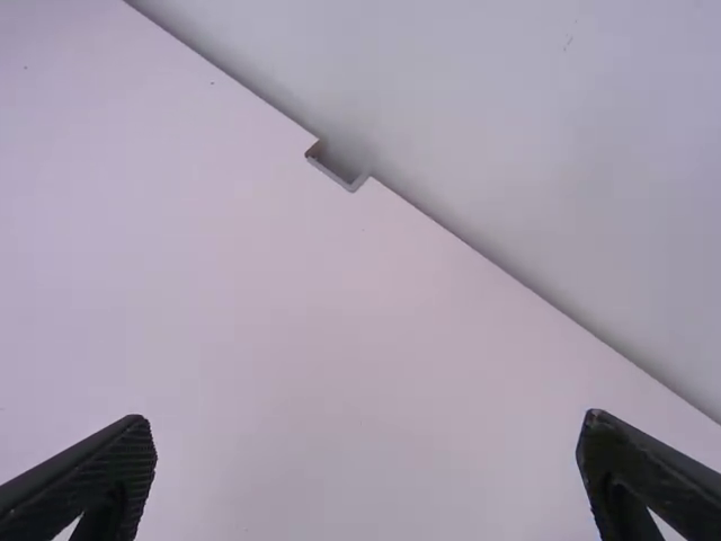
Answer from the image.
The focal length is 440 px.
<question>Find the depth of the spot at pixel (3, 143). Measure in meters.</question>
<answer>0.374 m</answer>
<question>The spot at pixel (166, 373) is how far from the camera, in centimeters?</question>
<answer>33.1 cm</answer>
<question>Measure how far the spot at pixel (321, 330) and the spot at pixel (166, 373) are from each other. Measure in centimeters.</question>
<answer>12.4 cm</answer>
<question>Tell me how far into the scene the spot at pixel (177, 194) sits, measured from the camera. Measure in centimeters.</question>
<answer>39.4 cm</answer>
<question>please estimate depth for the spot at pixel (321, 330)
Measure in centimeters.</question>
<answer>37.5 cm</answer>
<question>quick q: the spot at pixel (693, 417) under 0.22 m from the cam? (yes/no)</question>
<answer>No</answer>
